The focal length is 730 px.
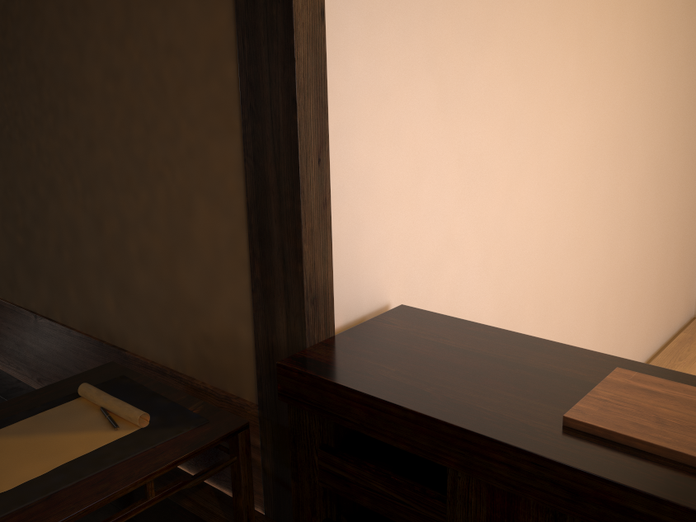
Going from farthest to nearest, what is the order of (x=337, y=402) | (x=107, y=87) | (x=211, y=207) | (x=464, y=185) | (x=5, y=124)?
1. (x=5, y=124)
2. (x=464, y=185)
3. (x=107, y=87)
4. (x=211, y=207)
5. (x=337, y=402)

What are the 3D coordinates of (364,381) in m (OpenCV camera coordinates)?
(0.03, 0.25, 1.56)

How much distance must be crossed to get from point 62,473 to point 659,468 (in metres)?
1.19

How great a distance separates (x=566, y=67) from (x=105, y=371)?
191cm

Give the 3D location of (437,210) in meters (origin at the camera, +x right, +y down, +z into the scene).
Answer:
(0.26, -0.15, 2.15)

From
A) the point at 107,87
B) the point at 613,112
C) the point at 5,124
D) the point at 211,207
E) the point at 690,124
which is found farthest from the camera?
the point at 690,124

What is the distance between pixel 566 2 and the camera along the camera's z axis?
2.60 meters

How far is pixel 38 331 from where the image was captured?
8.73 ft

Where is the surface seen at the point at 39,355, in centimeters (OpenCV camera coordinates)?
(-115, 35, 270)

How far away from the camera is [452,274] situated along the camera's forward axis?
228 centimetres

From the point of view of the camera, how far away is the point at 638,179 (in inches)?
137

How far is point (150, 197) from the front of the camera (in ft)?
6.69

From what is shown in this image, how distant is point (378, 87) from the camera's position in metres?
1.85

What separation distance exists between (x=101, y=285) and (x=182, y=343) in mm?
414

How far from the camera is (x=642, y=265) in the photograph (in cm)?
371

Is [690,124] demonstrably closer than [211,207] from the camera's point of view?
No

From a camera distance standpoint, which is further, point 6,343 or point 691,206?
point 691,206

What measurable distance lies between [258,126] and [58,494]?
902 millimetres

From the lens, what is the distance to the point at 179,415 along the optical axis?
1.83 m

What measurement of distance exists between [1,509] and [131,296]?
2.78 ft

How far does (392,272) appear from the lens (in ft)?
6.64

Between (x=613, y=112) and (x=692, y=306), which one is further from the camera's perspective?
(x=692, y=306)

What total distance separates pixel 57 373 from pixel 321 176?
150 cm
